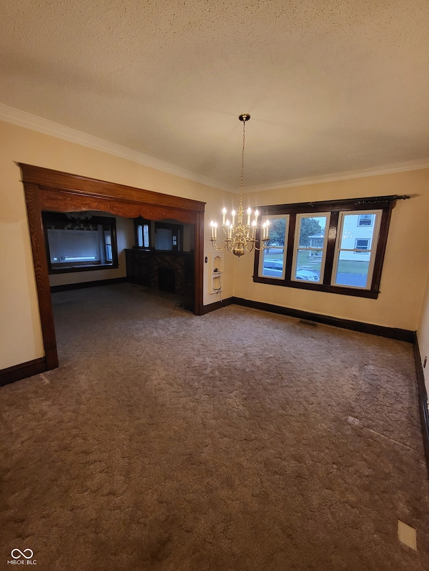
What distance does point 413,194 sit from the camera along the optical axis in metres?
3.41

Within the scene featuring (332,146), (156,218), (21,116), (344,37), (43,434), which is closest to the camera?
(344,37)

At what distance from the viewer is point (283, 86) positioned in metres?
1.79

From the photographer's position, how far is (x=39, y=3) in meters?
1.21

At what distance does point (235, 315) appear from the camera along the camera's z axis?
4.75 m

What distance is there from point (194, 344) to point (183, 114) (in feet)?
9.25

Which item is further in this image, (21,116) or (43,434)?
(21,116)

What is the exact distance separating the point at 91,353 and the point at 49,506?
6.34 feet

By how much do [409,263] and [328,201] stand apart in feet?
5.34

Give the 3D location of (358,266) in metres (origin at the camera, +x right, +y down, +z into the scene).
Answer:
(2.52, -0.33, 3.97)

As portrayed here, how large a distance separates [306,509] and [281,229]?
433cm

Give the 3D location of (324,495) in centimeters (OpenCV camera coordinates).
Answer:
(69, 132, 142)

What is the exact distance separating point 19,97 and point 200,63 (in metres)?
1.72

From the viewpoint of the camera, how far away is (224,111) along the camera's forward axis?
7.11 feet

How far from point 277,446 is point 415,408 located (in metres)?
1.53

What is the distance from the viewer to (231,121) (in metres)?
2.34

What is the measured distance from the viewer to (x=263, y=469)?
158 centimetres

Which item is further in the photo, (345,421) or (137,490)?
(345,421)

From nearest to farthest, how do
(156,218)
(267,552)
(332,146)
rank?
1. (267,552)
2. (332,146)
3. (156,218)

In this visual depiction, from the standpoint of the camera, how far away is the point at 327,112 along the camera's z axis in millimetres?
2131

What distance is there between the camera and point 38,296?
2.59 m

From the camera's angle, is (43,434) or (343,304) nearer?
(43,434)

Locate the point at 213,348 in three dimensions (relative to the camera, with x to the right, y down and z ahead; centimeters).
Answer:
(-1, 91, 330)
